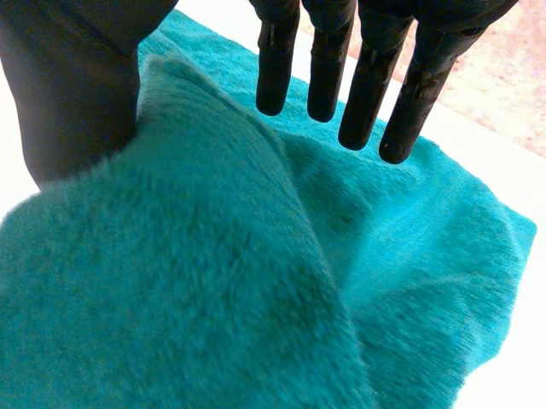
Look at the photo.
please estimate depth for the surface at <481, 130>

roughly 60.8cm

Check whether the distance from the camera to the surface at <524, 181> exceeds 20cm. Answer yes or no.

yes

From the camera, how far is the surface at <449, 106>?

roughly 65.4cm

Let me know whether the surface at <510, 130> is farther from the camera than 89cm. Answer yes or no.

no

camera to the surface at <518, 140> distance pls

roughly 62.4cm

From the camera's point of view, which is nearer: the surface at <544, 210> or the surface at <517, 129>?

the surface at <544, 210>

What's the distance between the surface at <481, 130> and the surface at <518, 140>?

roughly 8.2cm

